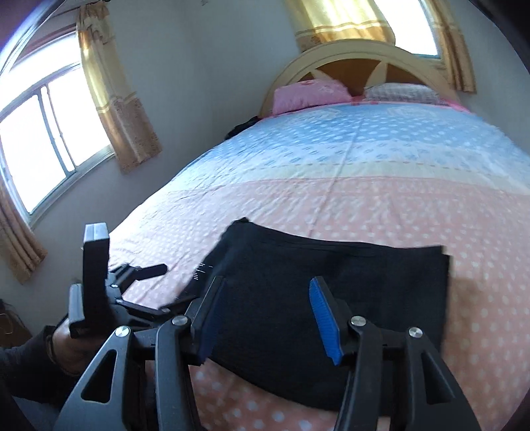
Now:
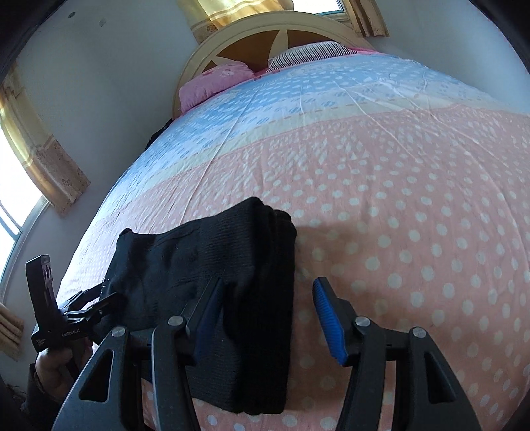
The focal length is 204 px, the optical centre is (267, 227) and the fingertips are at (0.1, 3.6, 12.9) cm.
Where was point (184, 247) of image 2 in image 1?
[361, 267]
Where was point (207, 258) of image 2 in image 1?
[397, 287]
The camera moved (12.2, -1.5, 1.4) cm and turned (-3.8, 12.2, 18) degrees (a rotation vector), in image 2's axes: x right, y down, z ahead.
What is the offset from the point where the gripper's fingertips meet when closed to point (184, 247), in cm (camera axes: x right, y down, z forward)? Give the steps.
In image 1: (361, 267)
Lens distortion: too large to triangulate
Estimated depth: about 17.6 cm
Right of the camera: about -7.6 cm
Down from the camera: about 1.9 cm
Offset = (right, down, depth) - fingertips = (-7.6, 1.9, 17.6) - (0.1, 3.6, 12.9) = (-7.7, -1.7, 4.7) cm
Is that point where the fingertips would close? no
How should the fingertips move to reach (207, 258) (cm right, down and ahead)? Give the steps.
In image 1: (397, 287)
Lens distortion: too large to triangulate
Estimated depth: about 15.0 cm
Right of the camera: about -4.6 cm
Down from the camera: about 2.4 cm
Offset = (right, down, depth) - fingertips = (-4.6, 2.4, 15.0) - (0.1, 3.6, 12.9) = (-4.7, -1.2, 2.1) cm
Is that point where the fingertips would close? no
